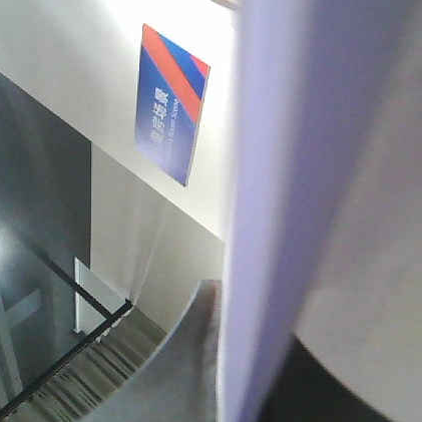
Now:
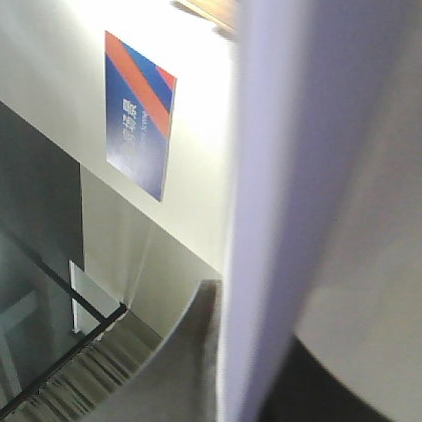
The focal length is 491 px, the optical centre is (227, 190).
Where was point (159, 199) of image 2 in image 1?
[184, 184]
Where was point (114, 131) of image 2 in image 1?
[144, 119]
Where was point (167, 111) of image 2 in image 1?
[199, 98]
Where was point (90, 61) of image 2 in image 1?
[125, 52]
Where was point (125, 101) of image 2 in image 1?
[158, 90]
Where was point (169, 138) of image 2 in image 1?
[199, 124]
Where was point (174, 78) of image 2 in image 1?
[208, 67]
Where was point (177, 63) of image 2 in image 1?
[212, 52]
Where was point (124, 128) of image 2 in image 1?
[154, 116]
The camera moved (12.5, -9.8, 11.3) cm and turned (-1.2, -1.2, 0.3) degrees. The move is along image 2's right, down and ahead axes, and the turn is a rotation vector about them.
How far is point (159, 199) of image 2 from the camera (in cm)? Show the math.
Same point in image 1: (184, 184)
Lens distortion: small
Corrected for the turn = (184, 184) rotated by (1.2, 1.2, -0.3) degrees = (194, 174)
Shift in x = 194 - 159 = 35 px
Pixels from centre = 194 - 227 = -33 px
Depth = (focal length * move right - pixels from centre * move ahead) / shift = (491 * 12.5 - (-33) * 11.3) / 35 = (6137.5 - (-372.9)) / 35 = 6510.4 / 35 = 186.0 cm
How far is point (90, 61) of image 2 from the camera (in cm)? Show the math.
Same point in image 1: (125, 52)
Lens distortion: small
Corrected for the turn = (125, 52) rotated by (1.2, 1.2, -0.3) degrees = (134, 42)
Shift in x = 134 - 90 = 44 px
Pixels from centre = 134 - 227 = -93 px
Depth = (focal length * move right - pixels from centre * move ahead) / shift = (491 * 12.5 - (-93) * 11.3) / 44 = (6137.5 - (-1050.9)) / 44 = 7188.4 / 44 = 163.4 cm
